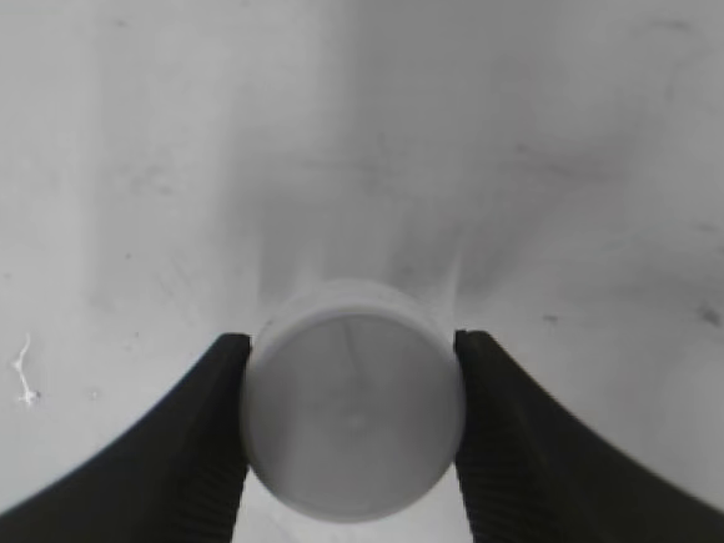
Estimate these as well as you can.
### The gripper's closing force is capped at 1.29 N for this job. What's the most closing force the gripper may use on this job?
1.29 N

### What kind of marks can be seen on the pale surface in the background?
Scattered dark specks and smudges

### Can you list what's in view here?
A round pale object, two dark gripper fingers, and a speckled grey surface

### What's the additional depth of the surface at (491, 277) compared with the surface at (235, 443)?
About 29 millimetres.

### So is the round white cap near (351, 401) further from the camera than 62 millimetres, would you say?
Yes.

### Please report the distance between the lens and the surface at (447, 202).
About 128 millimetres.

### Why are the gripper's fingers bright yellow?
They aren't yellow; they're black.

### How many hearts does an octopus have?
An octopus has three hearts.

